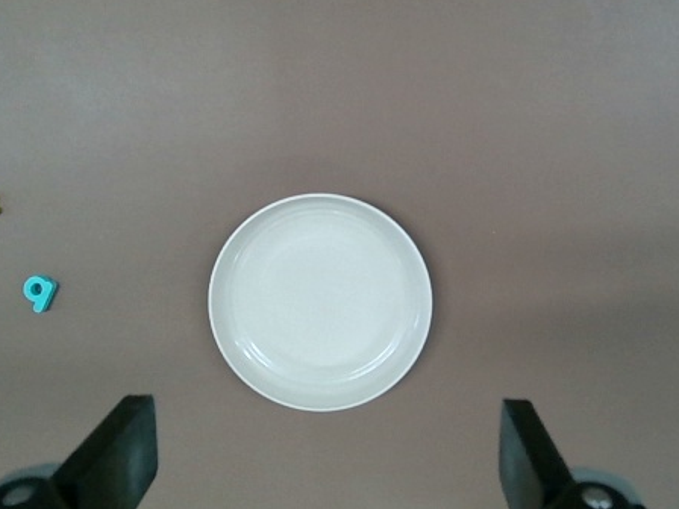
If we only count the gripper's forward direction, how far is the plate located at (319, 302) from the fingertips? 370 mm.
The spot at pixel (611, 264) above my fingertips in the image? Yes.
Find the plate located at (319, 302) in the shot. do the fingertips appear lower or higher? Lower.
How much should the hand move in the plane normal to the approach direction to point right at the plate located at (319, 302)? Left by 34 mm, then down by 78 mm.
